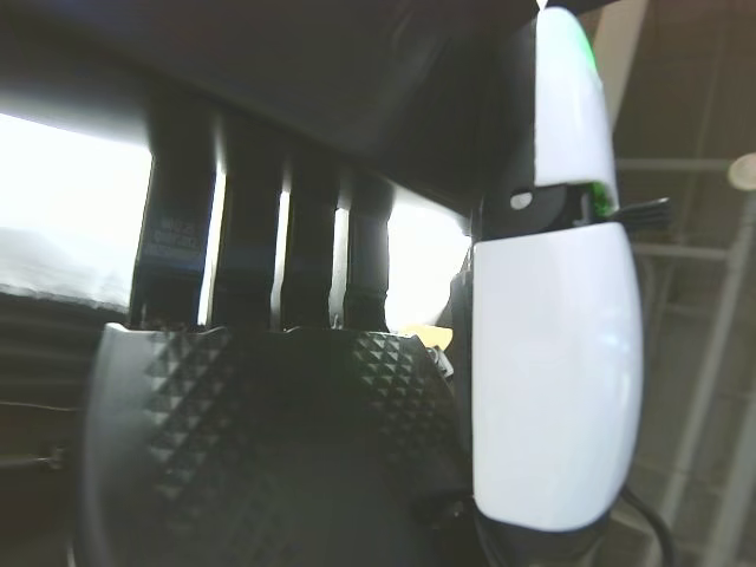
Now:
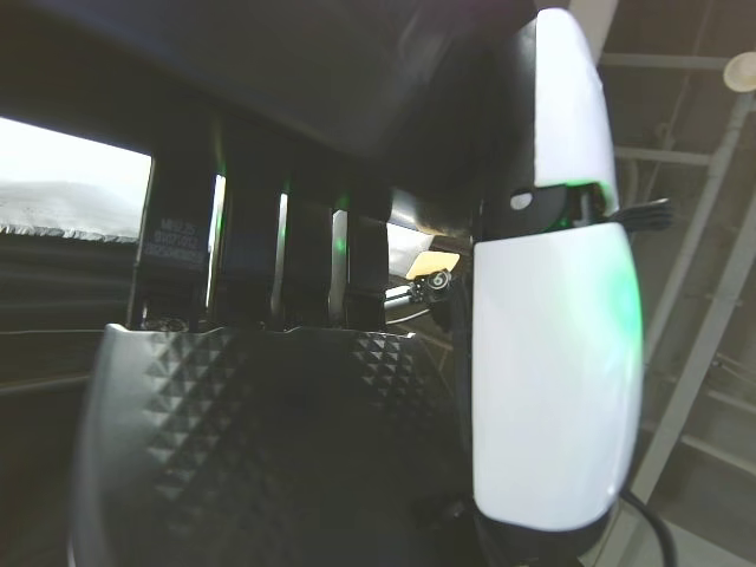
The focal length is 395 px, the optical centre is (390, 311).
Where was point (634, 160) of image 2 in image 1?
[649, 256]
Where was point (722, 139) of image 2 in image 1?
[736, 235]
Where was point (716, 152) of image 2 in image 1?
[732, 247]
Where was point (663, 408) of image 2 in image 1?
[709, 526]
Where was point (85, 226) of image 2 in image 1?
[5, 274]
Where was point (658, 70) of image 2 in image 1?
[663, 172]
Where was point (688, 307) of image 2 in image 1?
[724, 408]
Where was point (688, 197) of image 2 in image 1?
[708, 292]
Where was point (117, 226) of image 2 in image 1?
[47, 277]
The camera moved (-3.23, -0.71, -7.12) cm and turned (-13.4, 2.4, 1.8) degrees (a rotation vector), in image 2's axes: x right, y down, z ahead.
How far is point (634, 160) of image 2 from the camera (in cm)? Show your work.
Match in image 1: (649, 256)
Lens distortion: small
With the camera's turn undone = (649, 256) rotated by (13.4, -2.4, -1.8) degrees = (638, 151)
Parallax in y = 151 - 160 = -9 px, too small to triangulate
Depth by eye ≈ 192.4 cm
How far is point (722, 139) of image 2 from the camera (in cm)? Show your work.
Match in image 1: (736, 235)
Lens distortion: too large to triangulate
Depth by eye ≈ 171.2 cm
